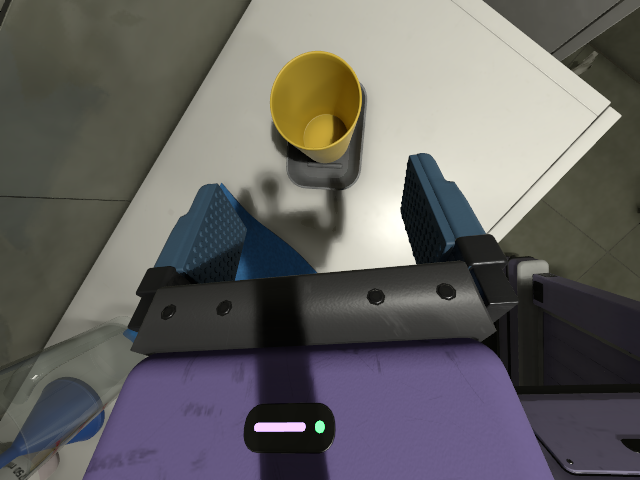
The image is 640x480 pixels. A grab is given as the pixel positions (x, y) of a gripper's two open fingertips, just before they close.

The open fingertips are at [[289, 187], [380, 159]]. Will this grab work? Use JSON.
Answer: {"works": false, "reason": "slips"}

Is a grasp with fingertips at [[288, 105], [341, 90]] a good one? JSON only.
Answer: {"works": false, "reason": "too_narrow"}

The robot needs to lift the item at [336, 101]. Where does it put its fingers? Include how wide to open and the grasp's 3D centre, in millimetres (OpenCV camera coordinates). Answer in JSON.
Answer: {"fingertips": [[292, 153], [361, 128]], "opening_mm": 90, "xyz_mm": [8, -123, 290]}

